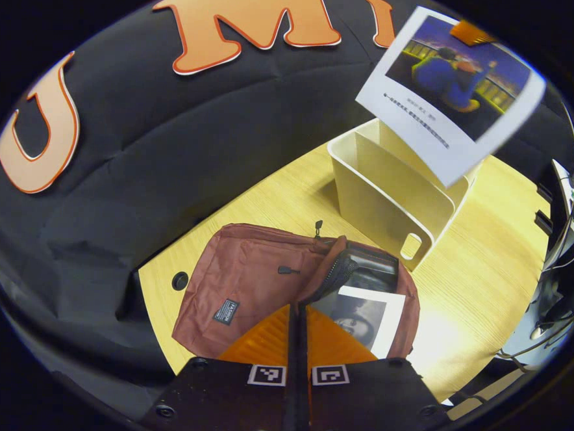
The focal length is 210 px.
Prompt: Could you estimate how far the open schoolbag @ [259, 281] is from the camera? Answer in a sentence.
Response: The range from the camera to the open schoolbag @ [259, 281] is 32.9 centimeters.

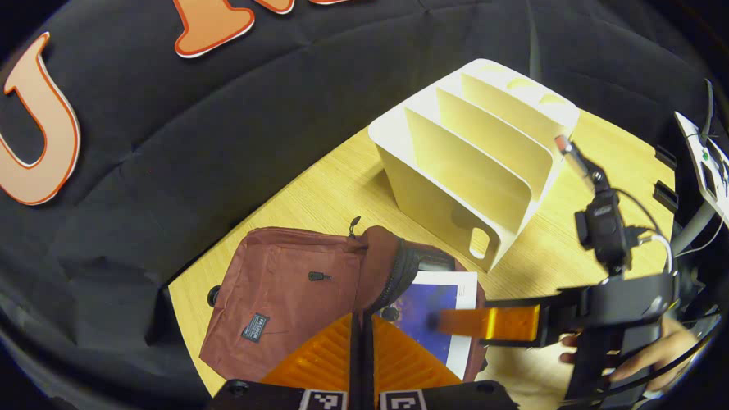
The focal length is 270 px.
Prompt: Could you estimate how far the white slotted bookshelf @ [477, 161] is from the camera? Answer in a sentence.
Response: The range from the camera to the white slotted bookshelf @ [477, 161] is 34.6 centimeters.

